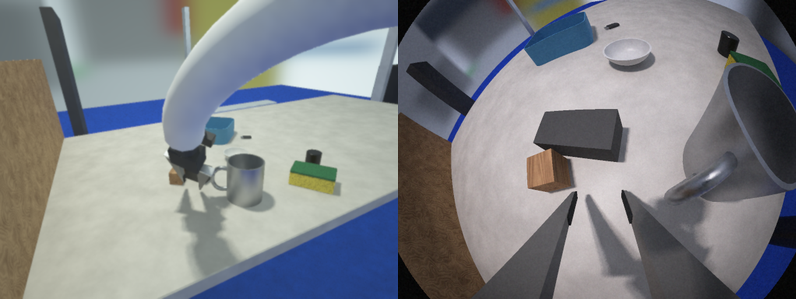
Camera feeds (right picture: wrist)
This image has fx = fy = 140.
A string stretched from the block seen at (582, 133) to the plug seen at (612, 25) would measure 33.5 cm.
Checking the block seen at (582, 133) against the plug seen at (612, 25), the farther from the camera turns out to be the plug.
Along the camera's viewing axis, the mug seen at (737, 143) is 3.8 cm out.
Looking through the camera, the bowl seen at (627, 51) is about 19.8 cm away.
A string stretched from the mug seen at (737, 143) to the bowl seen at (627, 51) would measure 23.2 cm.
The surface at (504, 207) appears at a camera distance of 16.3 cm.
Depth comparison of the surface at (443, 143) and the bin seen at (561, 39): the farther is the surface at (443, 143).
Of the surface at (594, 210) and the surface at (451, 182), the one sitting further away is the surface at (451, 182).
